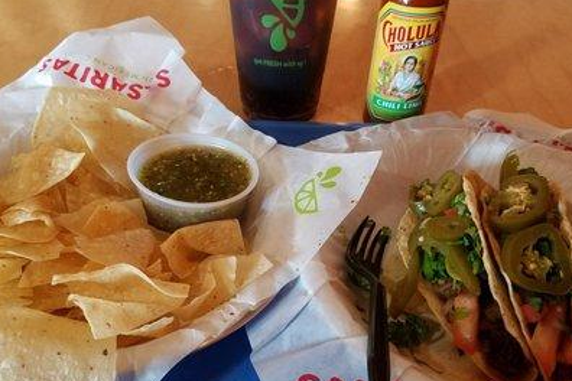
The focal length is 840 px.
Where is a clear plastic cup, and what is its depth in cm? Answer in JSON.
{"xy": [182, 208], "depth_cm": 48.0}
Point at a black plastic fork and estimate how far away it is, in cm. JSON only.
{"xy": [379, 329], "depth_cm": 40.6}
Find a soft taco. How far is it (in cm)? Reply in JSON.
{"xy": [538, 269], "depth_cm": 44.5}
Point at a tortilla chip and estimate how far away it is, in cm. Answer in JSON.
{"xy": [31, 360], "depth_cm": 39.2}
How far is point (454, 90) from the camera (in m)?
0.620
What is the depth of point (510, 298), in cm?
43.6
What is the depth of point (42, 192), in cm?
47.1
